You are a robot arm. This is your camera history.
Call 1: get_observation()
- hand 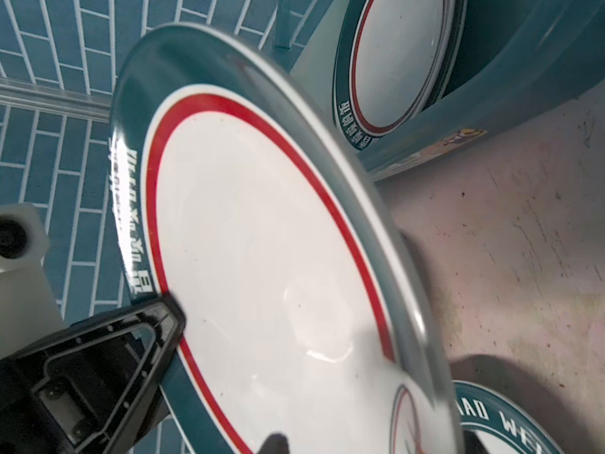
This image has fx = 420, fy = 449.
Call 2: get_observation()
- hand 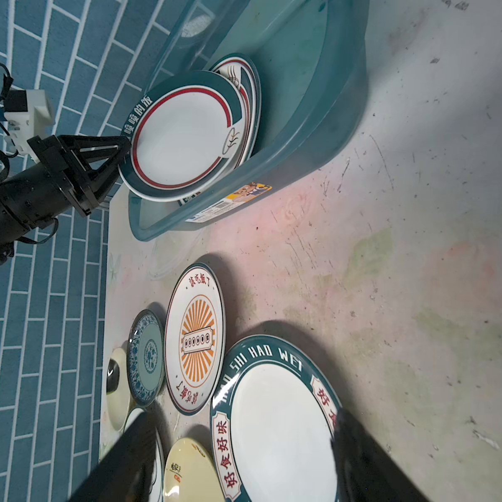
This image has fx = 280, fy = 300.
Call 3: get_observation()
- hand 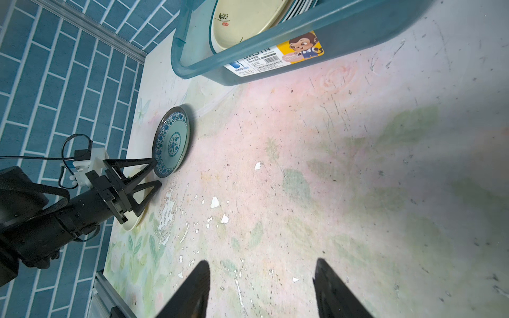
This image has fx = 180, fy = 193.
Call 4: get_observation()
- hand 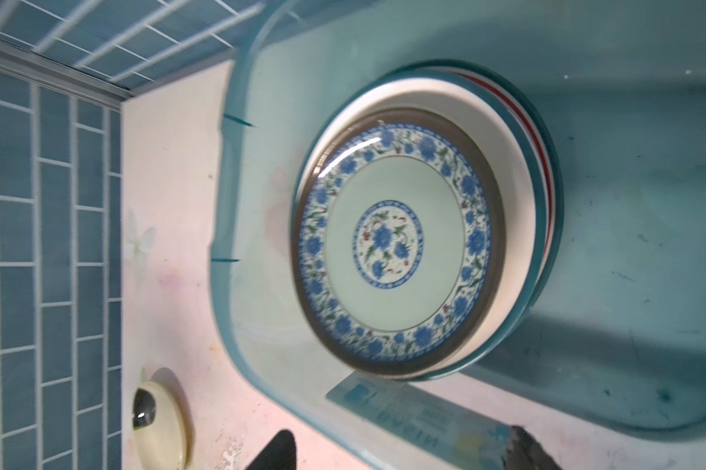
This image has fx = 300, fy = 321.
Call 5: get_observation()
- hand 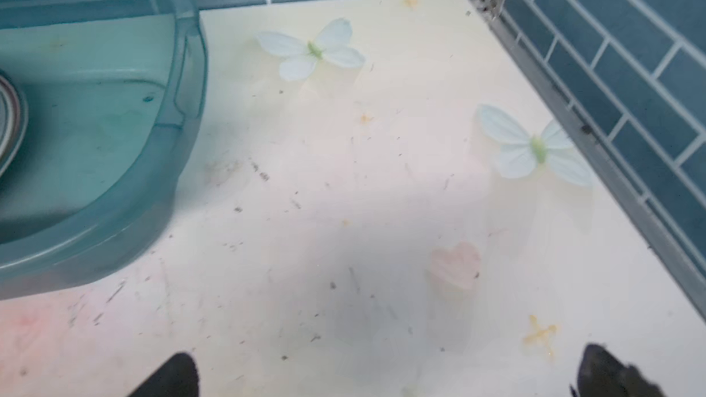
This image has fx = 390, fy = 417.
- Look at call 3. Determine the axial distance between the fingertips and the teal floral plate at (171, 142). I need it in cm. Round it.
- 33 centimetres forward.
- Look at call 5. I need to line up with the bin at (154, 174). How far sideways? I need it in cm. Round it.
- Around 12 centimetres left.
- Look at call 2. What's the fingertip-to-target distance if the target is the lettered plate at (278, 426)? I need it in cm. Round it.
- Close to 21 centimetres.
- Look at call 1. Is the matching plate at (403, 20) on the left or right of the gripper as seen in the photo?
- Hmm, right.
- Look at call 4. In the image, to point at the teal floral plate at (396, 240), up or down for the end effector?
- Up.
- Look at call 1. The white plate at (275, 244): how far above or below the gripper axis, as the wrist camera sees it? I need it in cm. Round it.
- Offset is 2 centimetres up.
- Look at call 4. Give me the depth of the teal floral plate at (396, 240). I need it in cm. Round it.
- Roughly 20 centimetres from the viewpoint.
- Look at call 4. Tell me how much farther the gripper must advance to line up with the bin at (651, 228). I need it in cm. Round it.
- 10 centimetres or so.
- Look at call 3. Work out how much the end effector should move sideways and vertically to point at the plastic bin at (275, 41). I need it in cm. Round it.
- 2 centimetres right and 11 centimetres up in the tool frame.
